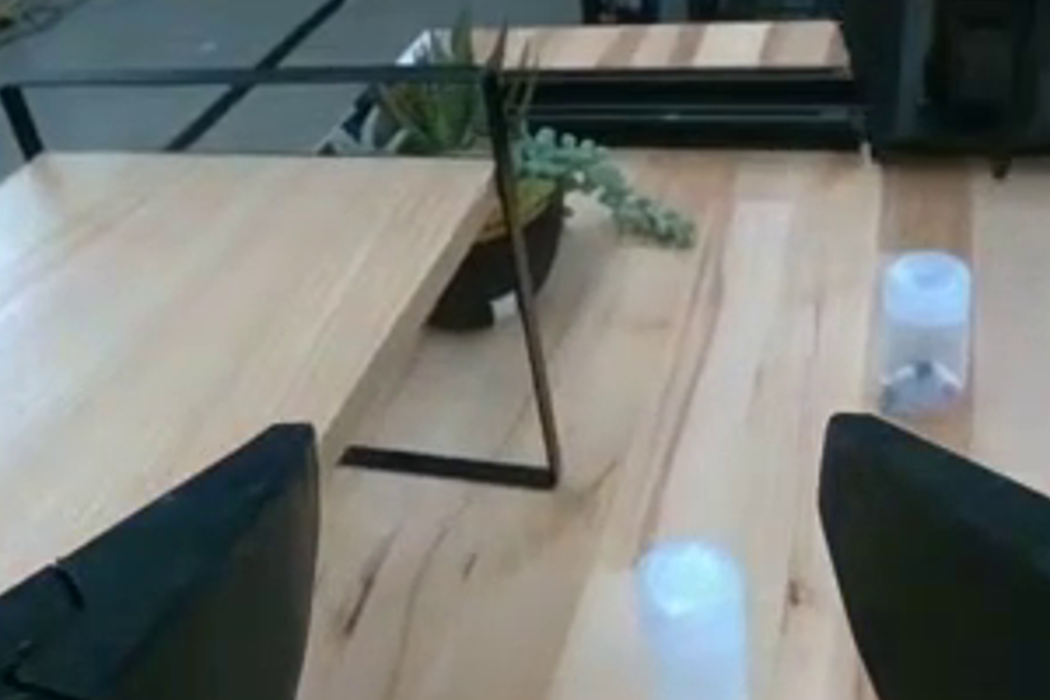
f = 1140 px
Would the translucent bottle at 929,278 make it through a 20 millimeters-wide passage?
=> no
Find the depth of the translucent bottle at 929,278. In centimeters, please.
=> 44.3
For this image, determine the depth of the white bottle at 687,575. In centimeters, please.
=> 33.6
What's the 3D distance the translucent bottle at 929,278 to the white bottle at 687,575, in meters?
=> 0.181
